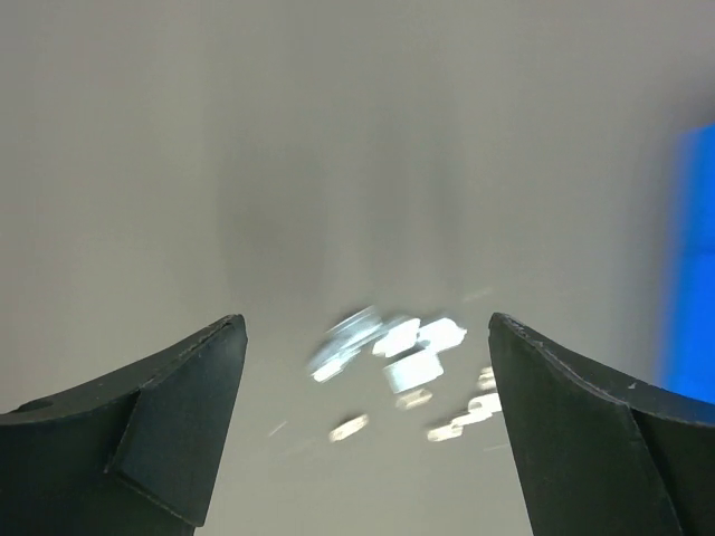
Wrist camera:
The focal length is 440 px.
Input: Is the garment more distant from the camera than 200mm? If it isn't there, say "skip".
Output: skip
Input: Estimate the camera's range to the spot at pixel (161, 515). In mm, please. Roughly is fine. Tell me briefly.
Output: Depth: 90mm.
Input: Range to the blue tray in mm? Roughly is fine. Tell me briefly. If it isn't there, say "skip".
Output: 287mm from the camera.
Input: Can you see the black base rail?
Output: No
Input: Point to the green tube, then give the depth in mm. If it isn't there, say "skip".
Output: skip
